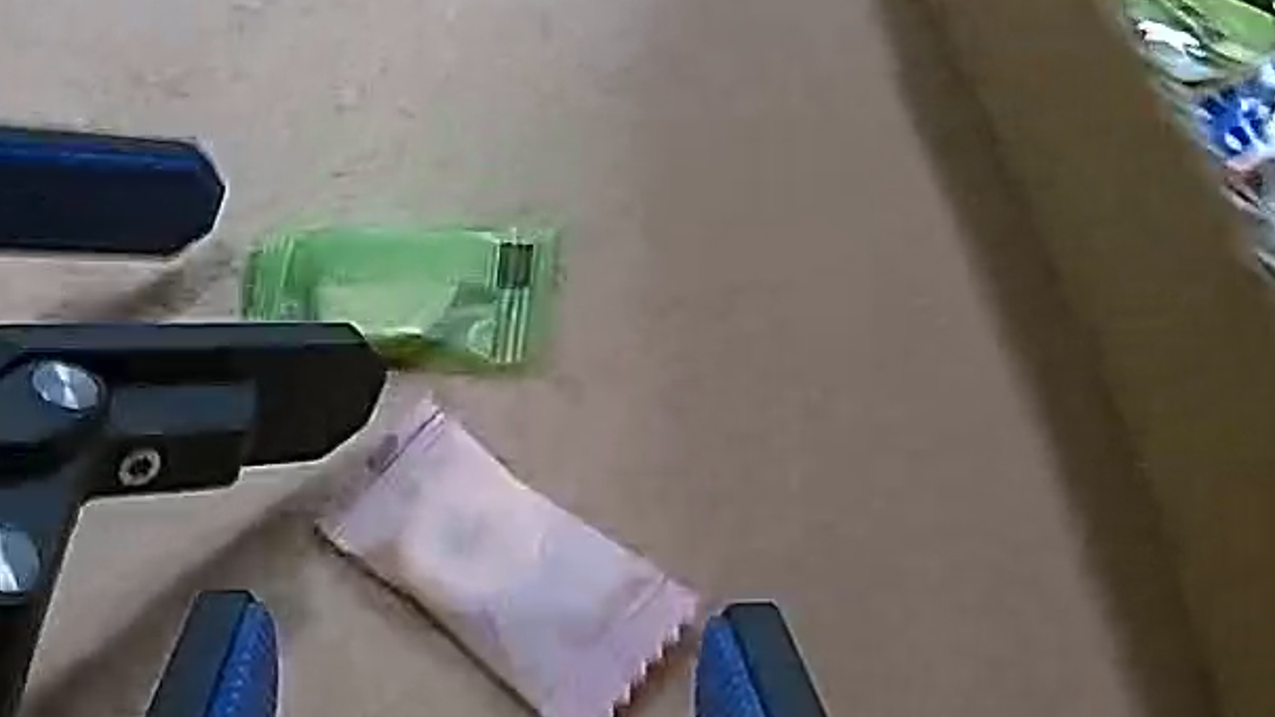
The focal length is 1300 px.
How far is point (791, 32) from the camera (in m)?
0.21
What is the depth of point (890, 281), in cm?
17.7
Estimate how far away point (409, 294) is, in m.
0.19
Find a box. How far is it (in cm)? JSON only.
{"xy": [1202, 325], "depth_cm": 11.0}
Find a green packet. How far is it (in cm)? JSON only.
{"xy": [407, 287], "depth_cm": 18.8}
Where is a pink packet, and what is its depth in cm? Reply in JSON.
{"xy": [515, 587], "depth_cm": 15.7}
